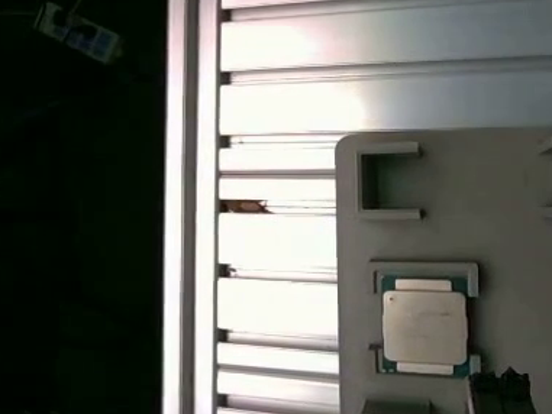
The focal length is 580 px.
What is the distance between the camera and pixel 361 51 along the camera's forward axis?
0.32 meters

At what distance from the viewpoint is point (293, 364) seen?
0.33 meters

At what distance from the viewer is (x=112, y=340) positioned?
1.35 m

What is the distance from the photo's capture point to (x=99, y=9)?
1366mm

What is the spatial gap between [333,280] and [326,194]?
1.89 inches

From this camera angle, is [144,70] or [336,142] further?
[144,70]

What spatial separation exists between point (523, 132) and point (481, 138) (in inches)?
0.80

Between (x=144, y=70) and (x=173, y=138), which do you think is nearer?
(x=173, y=138)

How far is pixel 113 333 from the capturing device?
1.35 metres

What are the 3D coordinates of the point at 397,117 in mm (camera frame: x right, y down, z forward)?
(67, -49, 316)

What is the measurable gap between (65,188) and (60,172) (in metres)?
0.04

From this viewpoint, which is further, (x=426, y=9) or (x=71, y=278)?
(x=71, y=278)

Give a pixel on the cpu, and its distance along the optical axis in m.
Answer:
(428, 324), 0.295 m

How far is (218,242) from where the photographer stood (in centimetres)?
34.3

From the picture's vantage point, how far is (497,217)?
29.6cm

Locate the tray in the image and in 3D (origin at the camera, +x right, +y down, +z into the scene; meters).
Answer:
(529, 238), at (0.128, 0.015, 0.292)

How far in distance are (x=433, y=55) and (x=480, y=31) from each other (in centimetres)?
2.7

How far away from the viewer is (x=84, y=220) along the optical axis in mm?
1374

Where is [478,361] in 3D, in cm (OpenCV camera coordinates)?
(10.2, 7.7, 29.3)
